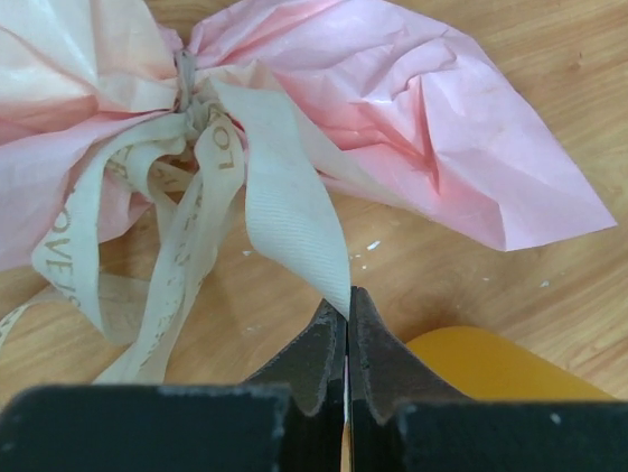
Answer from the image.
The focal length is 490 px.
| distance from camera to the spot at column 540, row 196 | 201 mm |
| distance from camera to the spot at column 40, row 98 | 170 mm |
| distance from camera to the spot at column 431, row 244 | 280 mm |
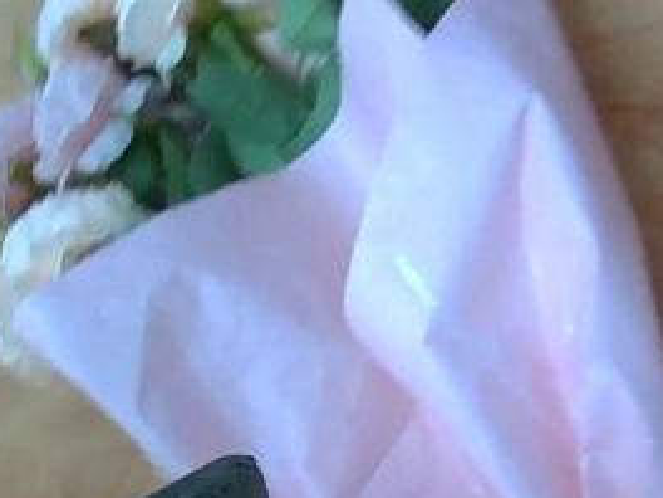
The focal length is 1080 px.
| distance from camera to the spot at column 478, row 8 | 348 mm |
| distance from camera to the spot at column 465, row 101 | 329 mm |
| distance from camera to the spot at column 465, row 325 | 324 mm |
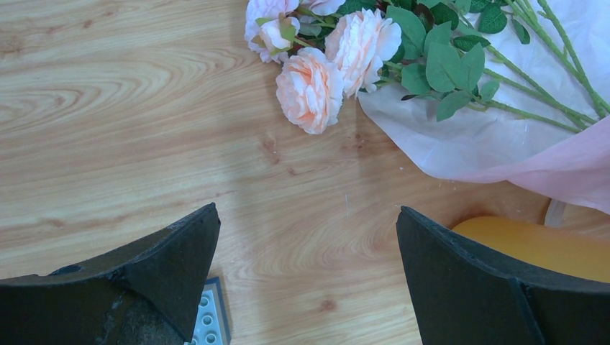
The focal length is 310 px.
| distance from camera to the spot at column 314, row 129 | 283 mm |
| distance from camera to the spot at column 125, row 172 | 294 mm |
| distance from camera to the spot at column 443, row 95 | 293 mm |
